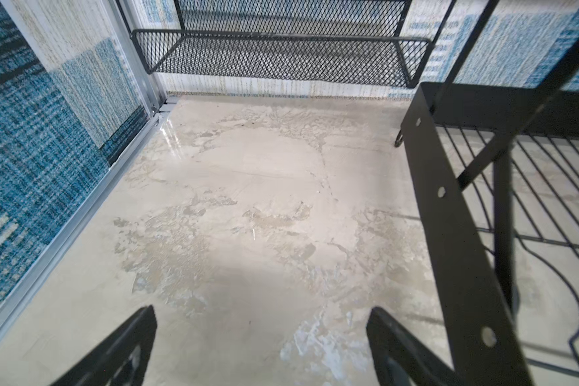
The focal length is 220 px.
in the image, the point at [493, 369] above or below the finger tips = Below.
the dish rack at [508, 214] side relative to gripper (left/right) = Right.
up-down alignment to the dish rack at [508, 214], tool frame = Up: 2.3 centimeters.
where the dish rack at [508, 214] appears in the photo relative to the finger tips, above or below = Above.
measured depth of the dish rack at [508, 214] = 12.1 centimeters.
